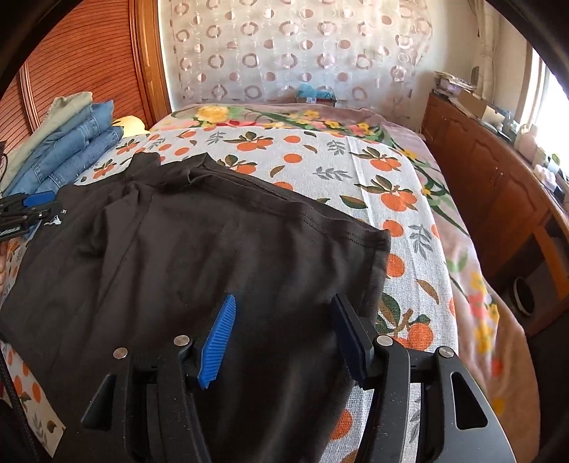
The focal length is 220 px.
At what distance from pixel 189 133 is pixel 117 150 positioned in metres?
0.16

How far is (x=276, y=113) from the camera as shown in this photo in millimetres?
1027

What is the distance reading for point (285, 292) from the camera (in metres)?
0.13

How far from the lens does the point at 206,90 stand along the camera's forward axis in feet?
5.29

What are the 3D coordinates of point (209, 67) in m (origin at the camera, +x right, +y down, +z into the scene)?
(-0.644, -1.550, 1.427)

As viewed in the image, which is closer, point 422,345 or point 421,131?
point 422,345

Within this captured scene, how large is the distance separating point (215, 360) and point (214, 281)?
0.06m

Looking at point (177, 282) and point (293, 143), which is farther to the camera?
point (293, 143)

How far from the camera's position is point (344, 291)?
0.420ft

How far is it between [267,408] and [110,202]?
230mm

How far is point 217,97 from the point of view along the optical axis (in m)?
1.67

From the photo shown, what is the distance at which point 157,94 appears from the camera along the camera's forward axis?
4.683ft

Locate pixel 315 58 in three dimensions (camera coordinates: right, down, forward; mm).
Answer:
(262, -1485, 1322)

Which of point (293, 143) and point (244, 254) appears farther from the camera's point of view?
point (293, 143)

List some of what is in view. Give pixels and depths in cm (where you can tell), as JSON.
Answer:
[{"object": "pants", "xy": [213, 249], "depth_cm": 14.9}, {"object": "wooden cabinet", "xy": [498, 185]}, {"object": "floral blanket", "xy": [285, 114], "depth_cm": 102.1}]

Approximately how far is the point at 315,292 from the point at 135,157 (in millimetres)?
266

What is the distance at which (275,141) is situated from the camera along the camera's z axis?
0.25m

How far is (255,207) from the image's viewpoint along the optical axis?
175 millimetres
